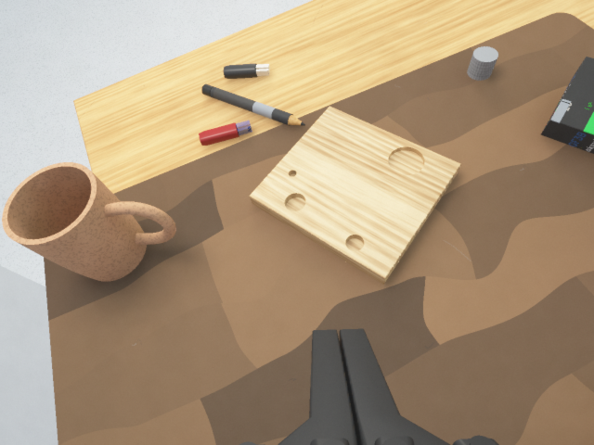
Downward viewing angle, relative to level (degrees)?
~60°

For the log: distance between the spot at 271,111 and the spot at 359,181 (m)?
~0.13 m

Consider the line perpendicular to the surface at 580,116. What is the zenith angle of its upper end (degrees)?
~10°

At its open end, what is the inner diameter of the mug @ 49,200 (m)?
~0.06 m

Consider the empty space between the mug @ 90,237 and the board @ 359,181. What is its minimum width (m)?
~0.07 m

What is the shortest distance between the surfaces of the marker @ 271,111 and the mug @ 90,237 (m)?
~0.16 m

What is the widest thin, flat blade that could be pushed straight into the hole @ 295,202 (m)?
~0.02 m

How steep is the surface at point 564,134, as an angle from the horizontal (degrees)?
~80°

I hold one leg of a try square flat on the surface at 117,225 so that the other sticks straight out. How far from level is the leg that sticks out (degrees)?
~2°

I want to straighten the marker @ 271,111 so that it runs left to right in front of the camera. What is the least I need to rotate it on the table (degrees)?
~31°

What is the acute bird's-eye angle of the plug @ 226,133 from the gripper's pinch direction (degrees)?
~12°

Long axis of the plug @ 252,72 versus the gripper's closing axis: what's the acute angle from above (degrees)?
~5°

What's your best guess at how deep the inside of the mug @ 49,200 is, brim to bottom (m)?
~0.08 m

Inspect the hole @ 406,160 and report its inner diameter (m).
~0.03 m

